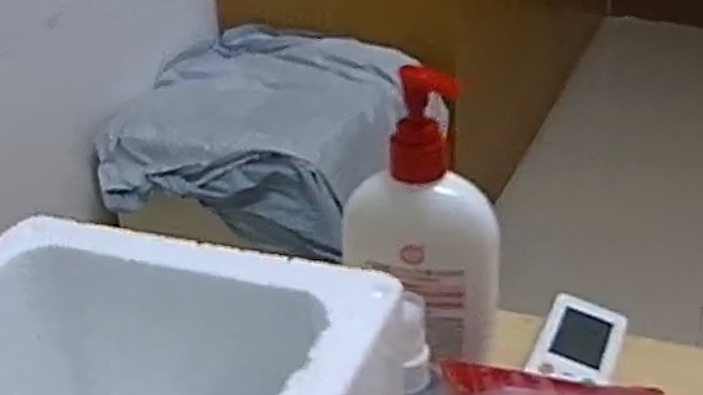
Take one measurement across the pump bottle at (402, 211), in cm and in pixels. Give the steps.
Actual size ≈ 7.4 cm
Endpoints: (343, 211), (495, 211)
Size in pixels = 495 - 343 = 152 px
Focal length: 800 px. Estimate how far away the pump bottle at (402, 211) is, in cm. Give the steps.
Distance from the camera = focal length × actual size / size in pixels = 800 × 7.4 / 152 = 38.9 cm
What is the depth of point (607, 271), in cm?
188.7
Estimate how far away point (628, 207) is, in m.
2.154
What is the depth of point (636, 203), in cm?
216.6
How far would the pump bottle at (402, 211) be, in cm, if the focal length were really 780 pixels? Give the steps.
Distance from the camera = focal length × actual size / size in pixels = 780 × 7.4 / 152 = 38.0 cm
